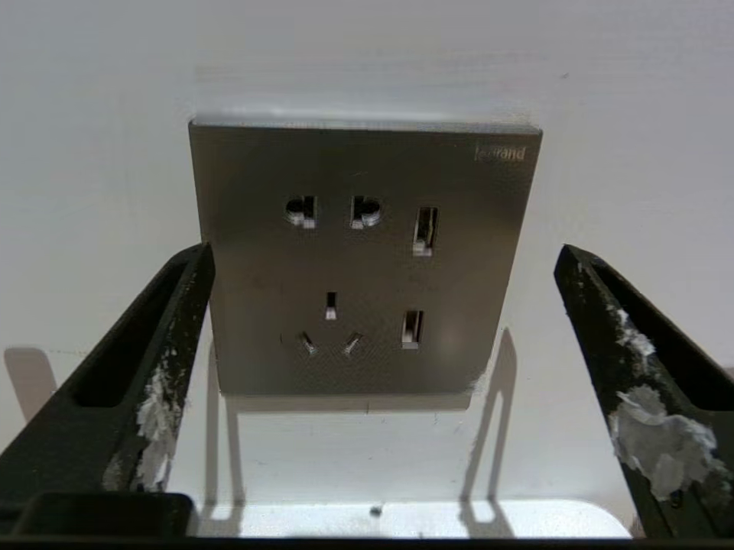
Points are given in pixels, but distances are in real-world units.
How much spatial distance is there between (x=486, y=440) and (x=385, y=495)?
4.9 cm

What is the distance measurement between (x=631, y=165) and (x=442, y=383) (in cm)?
7.9

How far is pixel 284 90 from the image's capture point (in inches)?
4.60

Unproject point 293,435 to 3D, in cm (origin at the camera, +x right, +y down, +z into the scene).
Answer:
(-2.7, 5.8, 17.9)

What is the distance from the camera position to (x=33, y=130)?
0.119m

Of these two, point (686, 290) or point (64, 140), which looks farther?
point (686, 290)

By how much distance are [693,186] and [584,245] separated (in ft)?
0.101

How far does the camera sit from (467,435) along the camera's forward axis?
7.24 inches

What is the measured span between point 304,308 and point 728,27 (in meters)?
0.119

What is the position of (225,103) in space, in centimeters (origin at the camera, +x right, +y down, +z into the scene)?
(-3.4, -4.1, 11.8)

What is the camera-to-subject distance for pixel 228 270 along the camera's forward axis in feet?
0.404

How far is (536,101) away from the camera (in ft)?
0.398

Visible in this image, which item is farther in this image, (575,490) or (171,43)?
(575,490)

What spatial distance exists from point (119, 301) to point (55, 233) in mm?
26

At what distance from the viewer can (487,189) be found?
0.121 metres

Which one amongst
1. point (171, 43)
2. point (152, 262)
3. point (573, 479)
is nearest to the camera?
point (171, 43)

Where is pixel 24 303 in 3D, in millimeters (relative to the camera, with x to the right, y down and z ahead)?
(-104, 9, 144)

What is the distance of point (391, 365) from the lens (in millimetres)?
147

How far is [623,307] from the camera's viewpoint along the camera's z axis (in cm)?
10.0

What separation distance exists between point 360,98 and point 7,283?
116mm

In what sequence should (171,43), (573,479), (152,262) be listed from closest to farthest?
1. (171,43)
2. (152,262)
3. (573,479)

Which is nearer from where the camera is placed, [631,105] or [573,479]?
[631,105]

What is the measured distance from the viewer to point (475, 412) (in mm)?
178
